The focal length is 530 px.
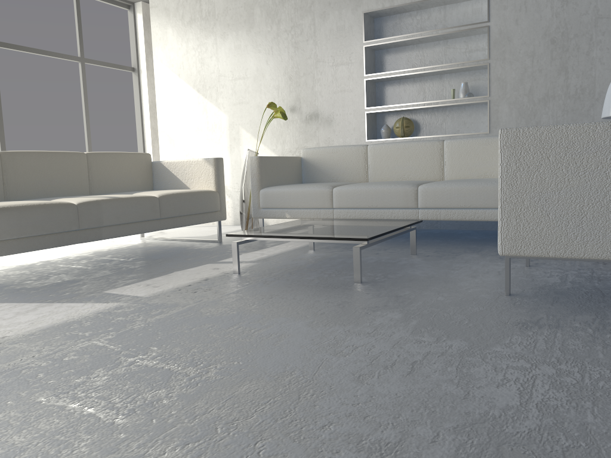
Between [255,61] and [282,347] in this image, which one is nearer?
[282,347]

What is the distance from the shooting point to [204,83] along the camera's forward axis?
16.0ft

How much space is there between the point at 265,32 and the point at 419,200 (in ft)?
7.42

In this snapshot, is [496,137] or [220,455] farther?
[496,137]

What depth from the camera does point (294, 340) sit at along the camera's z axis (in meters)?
1.50

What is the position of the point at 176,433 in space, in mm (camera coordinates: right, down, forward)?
(-241, 381, 987)

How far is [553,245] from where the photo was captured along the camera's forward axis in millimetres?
1753

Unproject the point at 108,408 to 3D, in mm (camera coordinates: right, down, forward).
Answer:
(-411, 375, 1104)

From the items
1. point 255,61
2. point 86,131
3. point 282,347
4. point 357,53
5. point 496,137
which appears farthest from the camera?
point 86,131

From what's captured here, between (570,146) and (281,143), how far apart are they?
3081 mm

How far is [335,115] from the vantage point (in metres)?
4.28

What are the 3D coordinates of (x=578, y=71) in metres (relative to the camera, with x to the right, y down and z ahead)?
(1.76, -1.02, 3.41)

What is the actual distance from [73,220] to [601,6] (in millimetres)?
3369

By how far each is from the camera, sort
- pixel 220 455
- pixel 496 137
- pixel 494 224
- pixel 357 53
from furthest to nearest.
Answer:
pixel 357 53, pixel 494 224, pixel 496 137, pixel 220 455

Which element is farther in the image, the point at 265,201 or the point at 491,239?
the point at 265,201

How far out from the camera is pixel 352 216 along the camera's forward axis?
340cm

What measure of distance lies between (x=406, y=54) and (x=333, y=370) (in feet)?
11.3

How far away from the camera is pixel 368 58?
4162mm

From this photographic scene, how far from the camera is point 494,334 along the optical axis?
1.49 meters

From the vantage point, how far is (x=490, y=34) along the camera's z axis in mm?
3645

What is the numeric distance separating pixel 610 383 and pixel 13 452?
1.19 meters

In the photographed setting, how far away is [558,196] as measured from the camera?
1728mm

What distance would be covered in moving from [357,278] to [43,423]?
1.39 metres
